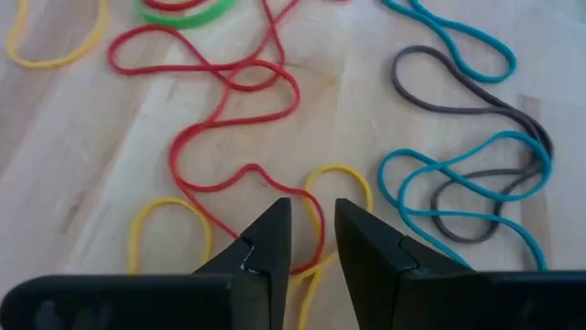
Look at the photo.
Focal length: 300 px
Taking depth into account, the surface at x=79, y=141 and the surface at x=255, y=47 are 9.5 cm apart.
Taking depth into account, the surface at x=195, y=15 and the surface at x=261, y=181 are 10.0 cm apart.
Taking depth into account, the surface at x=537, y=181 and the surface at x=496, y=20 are 9.2 cm apart.
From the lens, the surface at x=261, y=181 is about 12.9 cm away.
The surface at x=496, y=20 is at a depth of 16.3 cm.
